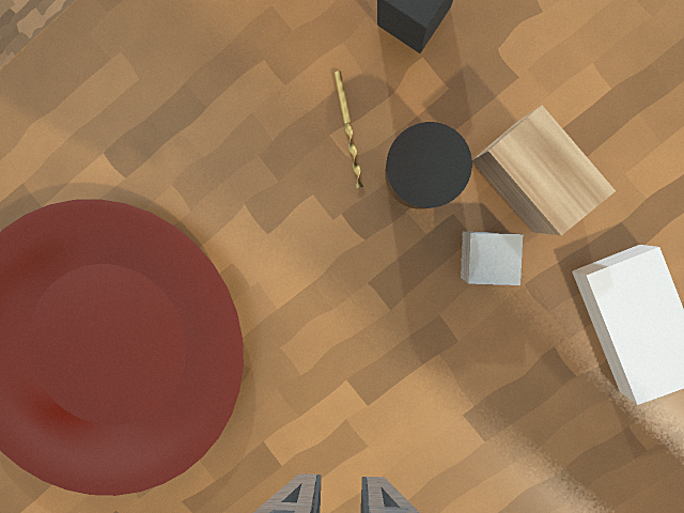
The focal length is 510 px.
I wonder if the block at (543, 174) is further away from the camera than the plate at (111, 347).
nope
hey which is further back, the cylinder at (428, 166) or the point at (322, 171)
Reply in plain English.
Of the cylinder at (428, 166) and the point at (322, 171), the one sitting further away is the point at (322, 171).
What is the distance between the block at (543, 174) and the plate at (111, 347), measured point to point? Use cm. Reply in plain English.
The estimated distance from the plate at (111, 347) to the block at (543, 174) is 25.4 cm.
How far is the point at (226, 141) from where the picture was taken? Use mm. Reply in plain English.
The point at (226, 141) lies at roughly 287 mm from the camera.
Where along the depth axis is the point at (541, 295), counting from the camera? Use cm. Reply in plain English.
In this image, the depth of the point at (541, 295) is roughly 28.1 cm.
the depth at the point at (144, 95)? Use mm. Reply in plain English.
In camera coordinates, the point at (144, 95) has a depth of 288 mm.
